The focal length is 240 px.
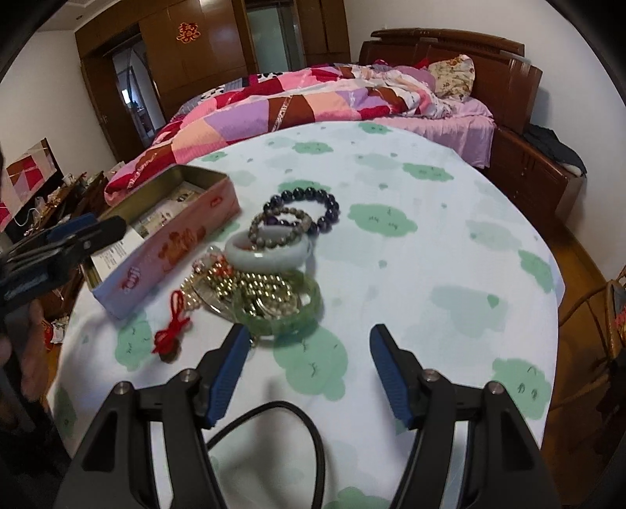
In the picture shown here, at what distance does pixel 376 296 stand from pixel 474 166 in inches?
54.07

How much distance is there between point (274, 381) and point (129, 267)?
16.6cm

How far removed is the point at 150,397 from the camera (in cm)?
6.4

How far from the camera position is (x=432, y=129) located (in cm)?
83.6

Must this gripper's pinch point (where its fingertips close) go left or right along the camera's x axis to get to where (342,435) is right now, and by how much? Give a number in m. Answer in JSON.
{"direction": "right", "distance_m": 0.020}

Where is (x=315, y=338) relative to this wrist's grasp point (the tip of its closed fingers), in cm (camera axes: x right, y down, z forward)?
(0.6, 1.2, 3.1)

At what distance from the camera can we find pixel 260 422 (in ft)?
0.405

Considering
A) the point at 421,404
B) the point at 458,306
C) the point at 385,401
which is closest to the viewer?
the point at 421,404

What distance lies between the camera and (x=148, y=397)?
0.063 m

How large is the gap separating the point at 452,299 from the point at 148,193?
1.302 ft

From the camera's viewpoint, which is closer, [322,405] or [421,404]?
[421,404]

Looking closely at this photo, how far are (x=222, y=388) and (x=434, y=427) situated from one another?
73mm

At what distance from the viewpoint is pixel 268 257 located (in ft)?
0.567

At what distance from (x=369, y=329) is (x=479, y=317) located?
0.286 ft

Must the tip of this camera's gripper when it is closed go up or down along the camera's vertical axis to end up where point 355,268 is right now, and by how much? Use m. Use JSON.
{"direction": "up", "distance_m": 0.035}

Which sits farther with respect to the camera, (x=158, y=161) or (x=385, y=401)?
(x=158, y=161)

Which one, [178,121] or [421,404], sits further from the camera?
[178,121]

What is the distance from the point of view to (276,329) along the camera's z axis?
0.152 meters

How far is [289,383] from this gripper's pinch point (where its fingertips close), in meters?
0.041

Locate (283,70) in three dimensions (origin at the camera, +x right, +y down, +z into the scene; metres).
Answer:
(-0.350, -3.134, 2.850)

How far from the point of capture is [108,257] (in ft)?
0.801

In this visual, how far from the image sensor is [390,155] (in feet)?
1.004

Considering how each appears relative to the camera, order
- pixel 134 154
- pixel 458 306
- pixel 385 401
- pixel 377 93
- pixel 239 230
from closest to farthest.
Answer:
pixel 385 401
pixel 458 306
pixel 239 230
pixel 377 93
pixel 134 154

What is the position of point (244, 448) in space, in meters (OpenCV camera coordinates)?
(-0.037, 0.110, 0.111)

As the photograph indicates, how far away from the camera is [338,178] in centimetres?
28.6

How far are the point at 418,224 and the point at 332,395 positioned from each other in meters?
0.174

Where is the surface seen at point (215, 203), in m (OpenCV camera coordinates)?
(-0.098, -0.070, 0.244)
